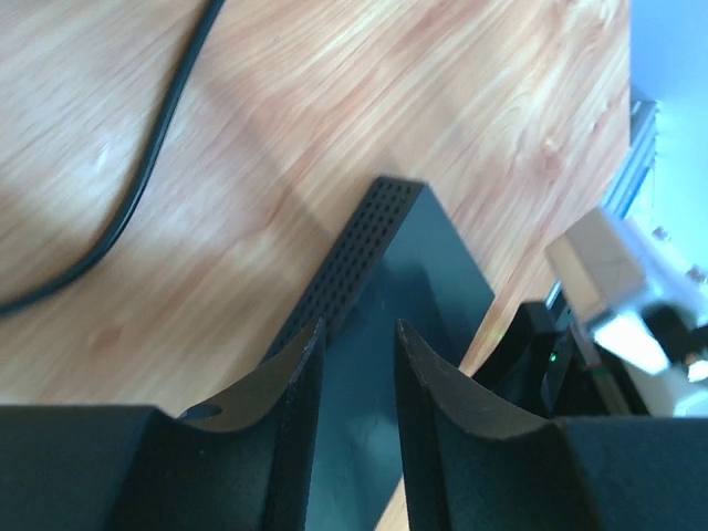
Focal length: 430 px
How far does the box @ [426, 277] lie from the point of view of this shot (mm)? Answer in JSON.
=> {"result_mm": 180}
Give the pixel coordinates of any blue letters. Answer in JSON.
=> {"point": null}
What's the 3D distance the point at [284, 126] to the point at [673, 32] (mm)? Answer in JSON.
=> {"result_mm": 433}
How far into the scene is the point at [323, 115], counting from the camera (mm)? Answer in JSON.
=> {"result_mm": 156}
